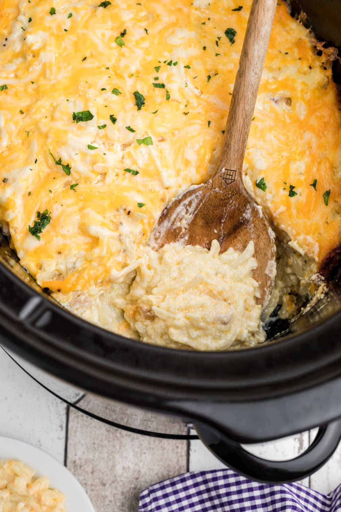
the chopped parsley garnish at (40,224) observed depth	41 cm
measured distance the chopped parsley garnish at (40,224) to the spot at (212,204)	10 cm
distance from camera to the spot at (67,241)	41 cm
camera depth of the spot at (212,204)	44 cm
